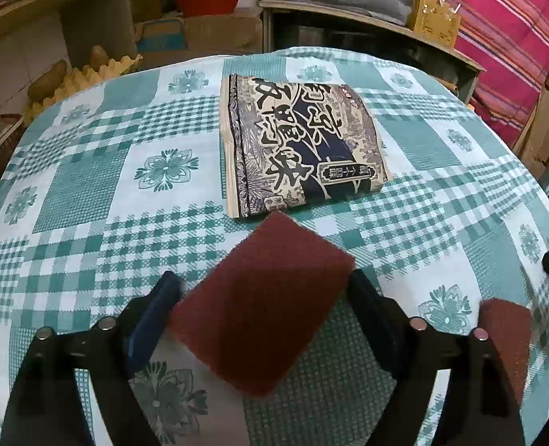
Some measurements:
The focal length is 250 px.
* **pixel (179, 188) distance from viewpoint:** 0.153 m
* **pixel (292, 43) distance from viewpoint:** 0.642 m
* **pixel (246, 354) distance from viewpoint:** 0.092 m
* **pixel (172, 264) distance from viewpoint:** 0.123 m
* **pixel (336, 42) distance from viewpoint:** 0.714 m
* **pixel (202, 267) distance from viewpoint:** 0.123 m
